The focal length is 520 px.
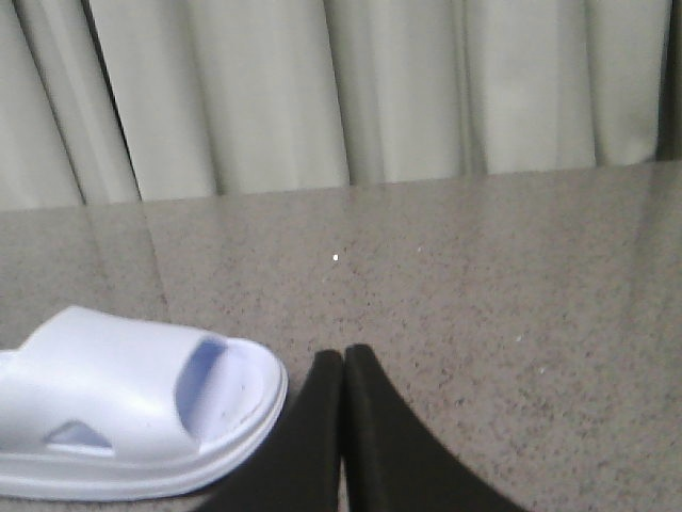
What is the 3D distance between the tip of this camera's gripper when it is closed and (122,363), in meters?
0.176

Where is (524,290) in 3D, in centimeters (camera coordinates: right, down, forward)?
(12.8, 3.2, 37.4)

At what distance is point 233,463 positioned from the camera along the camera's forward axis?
236 mm

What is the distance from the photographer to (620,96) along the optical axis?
59.7cm

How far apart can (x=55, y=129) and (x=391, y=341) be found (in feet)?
1.732

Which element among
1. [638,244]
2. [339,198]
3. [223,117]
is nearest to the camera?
[638,244]

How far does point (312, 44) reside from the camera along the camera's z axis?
0.576m

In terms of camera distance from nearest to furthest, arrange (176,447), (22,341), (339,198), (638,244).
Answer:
(176,447) → (22,341) → (638,244) → (339,198)

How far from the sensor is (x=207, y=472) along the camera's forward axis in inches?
9.24

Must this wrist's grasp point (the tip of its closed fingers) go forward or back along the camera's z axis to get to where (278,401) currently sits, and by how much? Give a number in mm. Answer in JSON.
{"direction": "forward", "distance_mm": 135}

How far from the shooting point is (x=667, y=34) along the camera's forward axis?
575 millimetres

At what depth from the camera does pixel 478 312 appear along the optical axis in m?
0.354

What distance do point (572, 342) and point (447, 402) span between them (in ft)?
0.307

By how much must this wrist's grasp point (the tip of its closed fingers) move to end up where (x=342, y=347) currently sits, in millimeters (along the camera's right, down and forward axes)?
(-2, 33, 214)

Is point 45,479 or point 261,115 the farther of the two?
point 261,115

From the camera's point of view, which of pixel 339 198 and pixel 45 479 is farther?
pixel 339 198

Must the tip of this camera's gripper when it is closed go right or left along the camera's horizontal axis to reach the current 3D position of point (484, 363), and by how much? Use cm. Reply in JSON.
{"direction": "right", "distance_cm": 8.0}

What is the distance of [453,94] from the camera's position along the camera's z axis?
60.1cm

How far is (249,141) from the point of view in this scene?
2.130ft

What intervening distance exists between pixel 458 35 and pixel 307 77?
0.174 m

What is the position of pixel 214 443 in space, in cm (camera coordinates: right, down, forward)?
(-5.8, 8.9, 23.5)

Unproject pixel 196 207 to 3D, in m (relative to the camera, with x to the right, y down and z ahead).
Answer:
(-0.175, -0.044, 0.614)

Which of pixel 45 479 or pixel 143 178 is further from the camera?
pixel 143 178

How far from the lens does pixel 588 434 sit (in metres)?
0.249

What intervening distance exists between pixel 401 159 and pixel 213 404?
42.2cm

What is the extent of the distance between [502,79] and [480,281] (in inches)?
11.84

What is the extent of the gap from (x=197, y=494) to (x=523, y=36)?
541 mm
